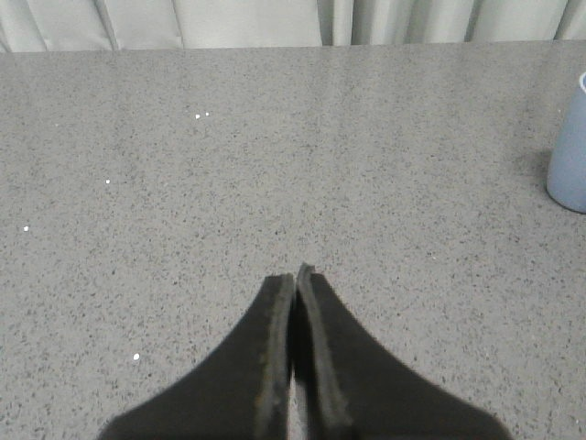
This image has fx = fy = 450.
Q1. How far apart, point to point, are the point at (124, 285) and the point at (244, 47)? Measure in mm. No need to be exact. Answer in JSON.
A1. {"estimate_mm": 419}

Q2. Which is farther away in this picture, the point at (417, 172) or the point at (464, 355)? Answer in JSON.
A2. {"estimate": "point at (417, 172)"}

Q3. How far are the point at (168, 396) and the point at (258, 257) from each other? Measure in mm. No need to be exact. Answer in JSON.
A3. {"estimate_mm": 284}

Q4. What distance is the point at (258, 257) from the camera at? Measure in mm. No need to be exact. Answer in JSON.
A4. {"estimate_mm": 348}

